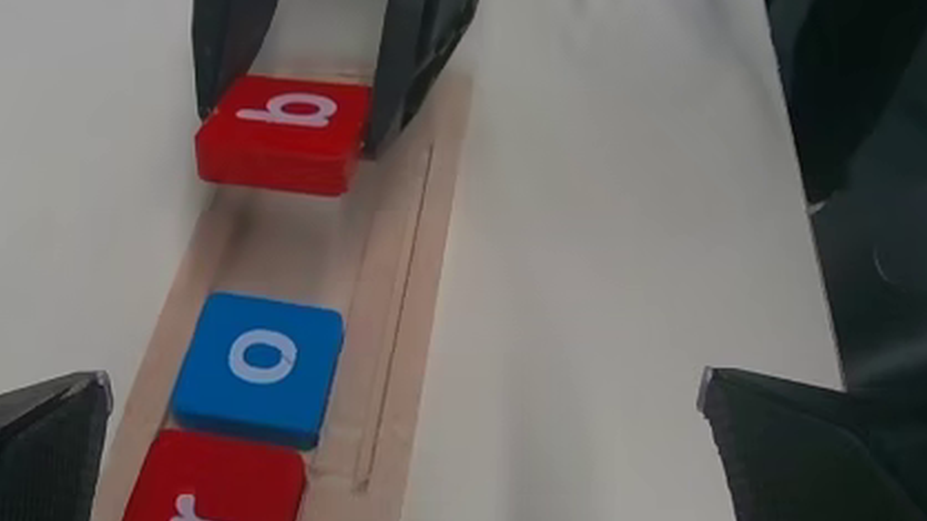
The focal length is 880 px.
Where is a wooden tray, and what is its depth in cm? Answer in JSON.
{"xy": [364, 251], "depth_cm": 20.6}
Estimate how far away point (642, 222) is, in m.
0.214
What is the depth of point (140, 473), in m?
0.168
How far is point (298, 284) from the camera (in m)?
0.200
